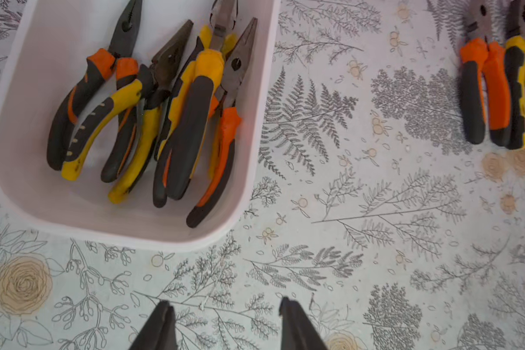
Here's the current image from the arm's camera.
(1) After going 9 inches forward, am I still short of the orange-handled pliers at x=236, y=66? Return a boolean.
Solution: False
(2) lateral/vertical alignment correction for the orange-handled pliers at x=236, y=66
Measure in inches.
Solution: Left: 0.0 inches, then up: 1.3 inches.
